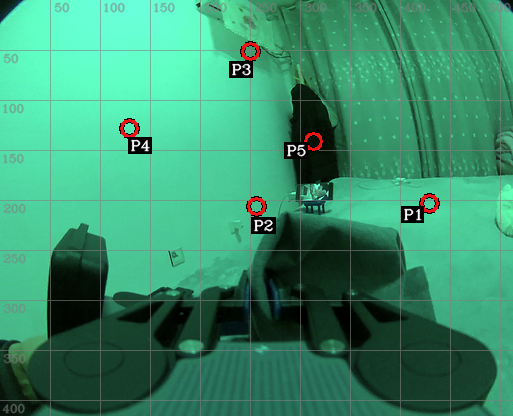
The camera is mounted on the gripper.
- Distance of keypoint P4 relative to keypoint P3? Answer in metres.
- 1.57 metres
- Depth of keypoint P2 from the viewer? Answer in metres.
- 1.91 metres
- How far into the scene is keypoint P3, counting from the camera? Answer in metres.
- 1.88 metres
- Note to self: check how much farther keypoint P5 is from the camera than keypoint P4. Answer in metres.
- 1.16 metres
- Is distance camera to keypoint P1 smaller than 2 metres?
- Yes
